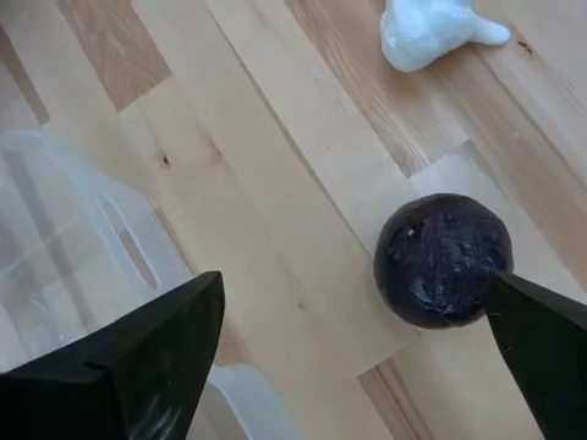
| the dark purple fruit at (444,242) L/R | Right. |
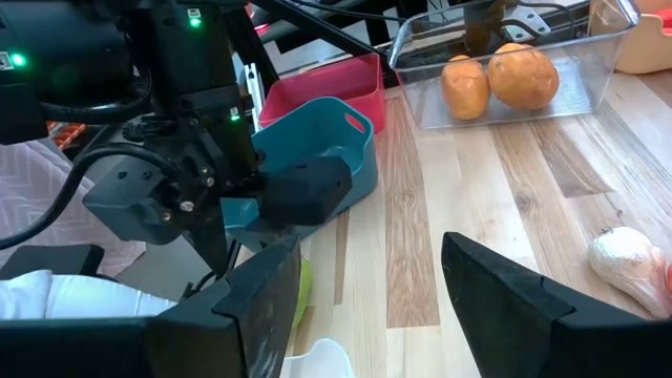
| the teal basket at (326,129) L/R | Left. |
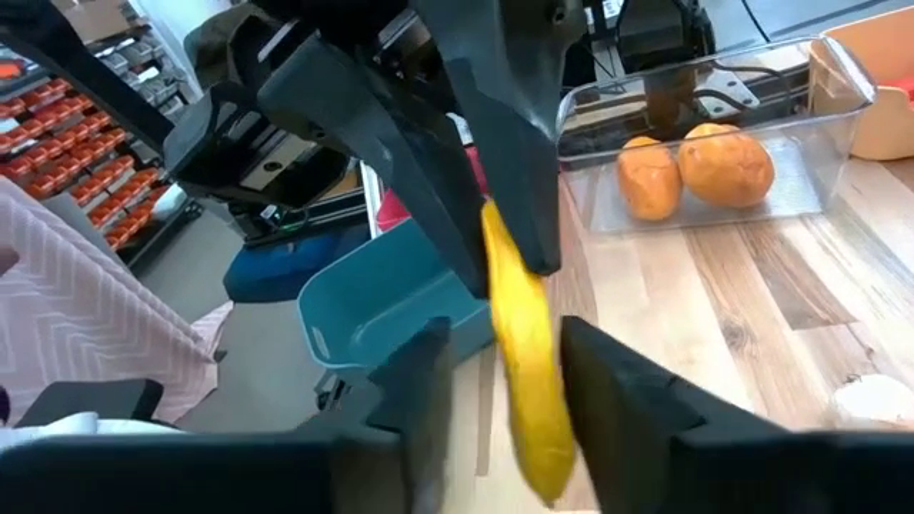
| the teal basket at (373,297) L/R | Left. |
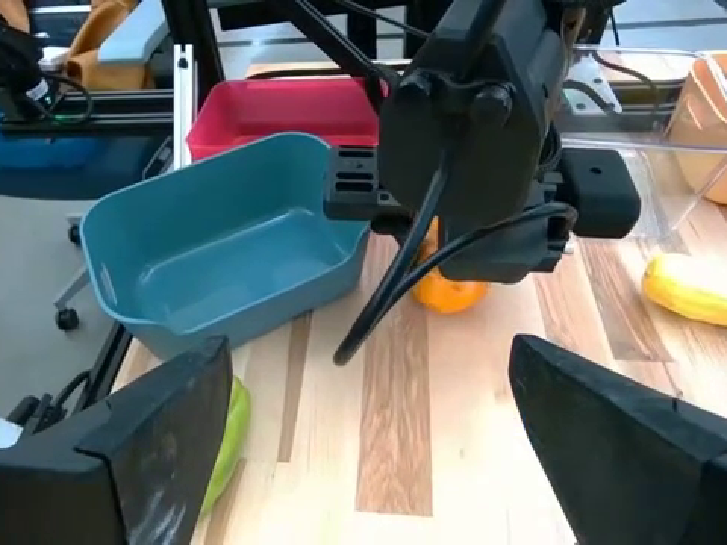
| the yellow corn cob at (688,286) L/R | Right. |
